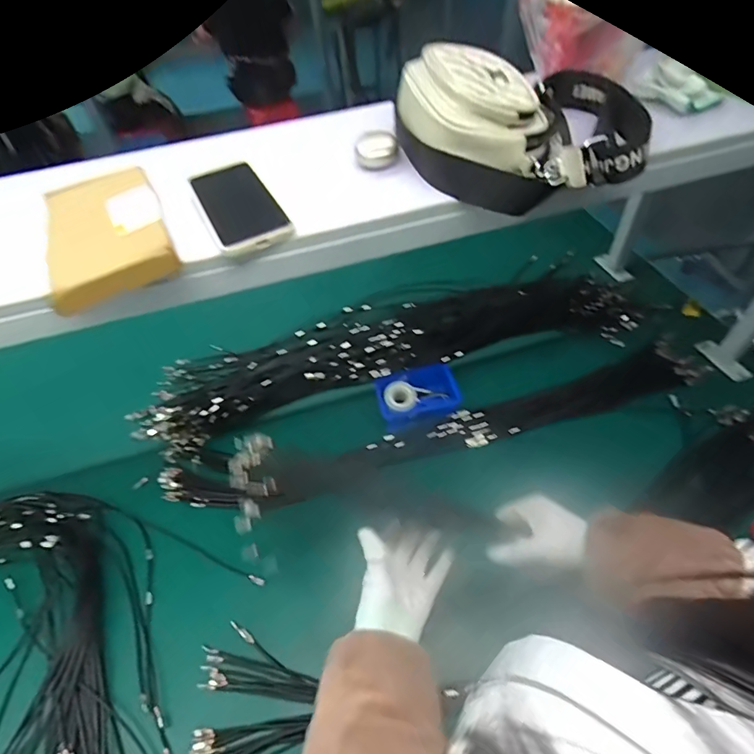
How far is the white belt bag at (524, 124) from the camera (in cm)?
49.8
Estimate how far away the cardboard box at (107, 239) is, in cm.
45.0
